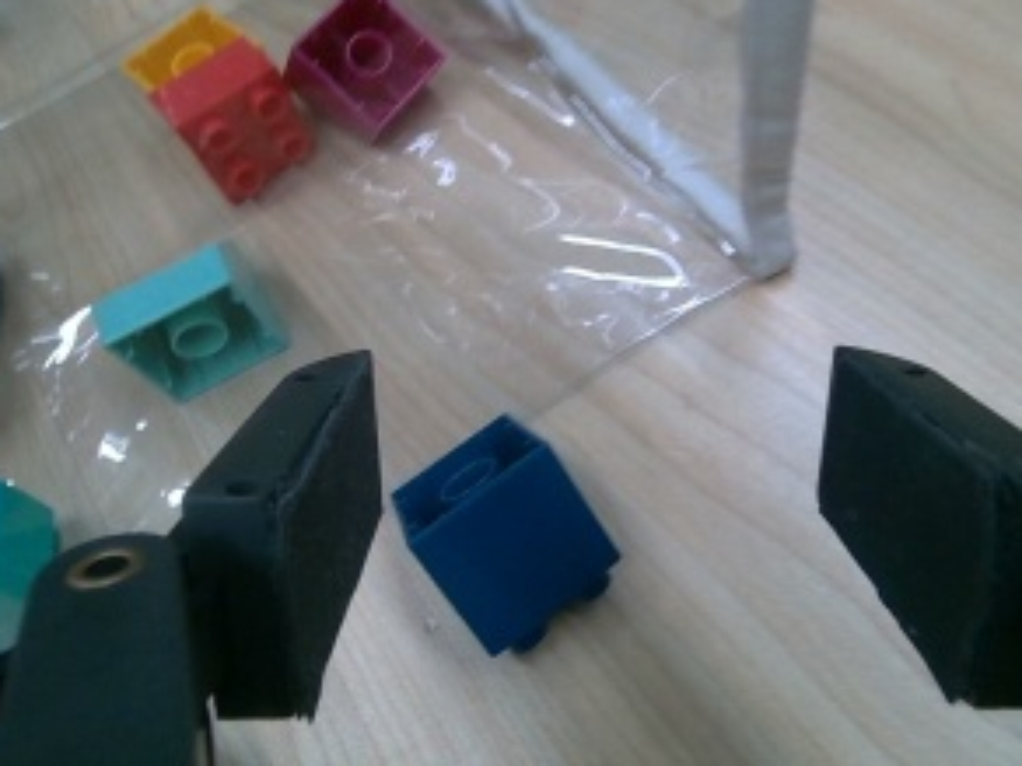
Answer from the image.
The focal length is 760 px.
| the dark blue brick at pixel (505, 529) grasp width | 3 centimetres |
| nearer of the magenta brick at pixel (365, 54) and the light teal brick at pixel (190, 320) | The light teal brick |
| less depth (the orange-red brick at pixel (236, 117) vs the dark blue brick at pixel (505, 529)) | The dark blue brick |
